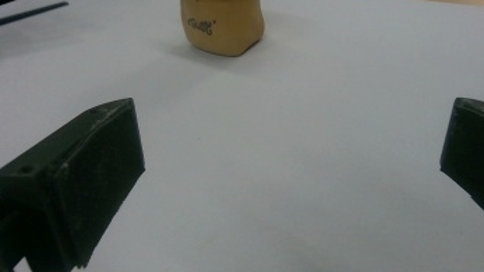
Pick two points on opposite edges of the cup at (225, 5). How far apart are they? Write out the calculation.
Real size ≈ 7.8 cm
Opposite edges: (181, 11), (260, 2)
Size in pixels = sqrt((260 - 181)^2 + (11 - 2)^2) = 80 px
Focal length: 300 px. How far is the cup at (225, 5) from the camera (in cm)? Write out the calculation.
Distance from the camera = focal length * real size / size in pixels = 300 * 7.8 / 80 = 29.2 cm
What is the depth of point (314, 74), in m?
0.270
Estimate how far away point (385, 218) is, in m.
0.160
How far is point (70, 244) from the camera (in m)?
0.061
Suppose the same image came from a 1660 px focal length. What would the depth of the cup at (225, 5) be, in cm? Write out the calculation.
Distance from the camera = focal length * real size / size in pixels = 1660 * 7.8 / 80 = 161.8 cm
